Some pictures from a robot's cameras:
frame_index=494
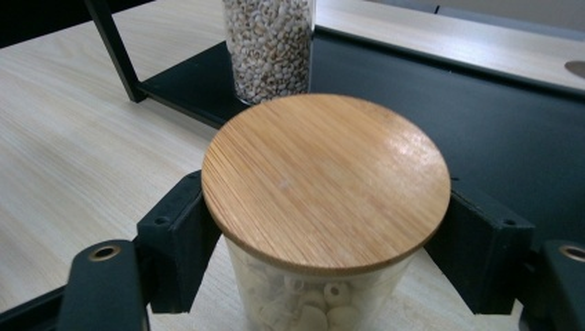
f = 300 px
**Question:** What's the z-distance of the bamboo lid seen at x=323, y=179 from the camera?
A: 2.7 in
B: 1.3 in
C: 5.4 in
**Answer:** A

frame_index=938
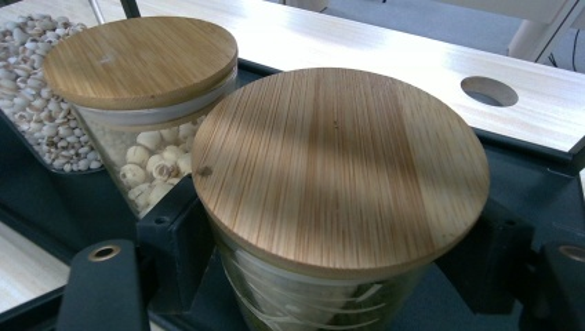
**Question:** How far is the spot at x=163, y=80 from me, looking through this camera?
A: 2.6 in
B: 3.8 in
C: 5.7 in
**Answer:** B

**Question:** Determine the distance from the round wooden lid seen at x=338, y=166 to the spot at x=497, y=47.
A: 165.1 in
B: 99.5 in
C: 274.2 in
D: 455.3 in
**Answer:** B

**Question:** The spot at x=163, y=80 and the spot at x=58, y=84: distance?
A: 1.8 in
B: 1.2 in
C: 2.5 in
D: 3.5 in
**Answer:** B

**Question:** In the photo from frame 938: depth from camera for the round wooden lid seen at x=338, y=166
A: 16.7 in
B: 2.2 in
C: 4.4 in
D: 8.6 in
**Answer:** B

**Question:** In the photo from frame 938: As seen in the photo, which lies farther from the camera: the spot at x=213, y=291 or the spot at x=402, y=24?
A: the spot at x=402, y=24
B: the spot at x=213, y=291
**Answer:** A

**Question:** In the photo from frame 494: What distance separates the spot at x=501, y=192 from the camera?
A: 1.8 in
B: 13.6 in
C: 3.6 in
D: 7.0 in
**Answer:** D

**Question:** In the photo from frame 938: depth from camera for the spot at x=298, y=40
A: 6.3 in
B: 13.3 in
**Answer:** B

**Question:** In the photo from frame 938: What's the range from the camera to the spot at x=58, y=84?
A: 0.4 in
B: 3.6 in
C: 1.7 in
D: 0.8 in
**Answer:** B

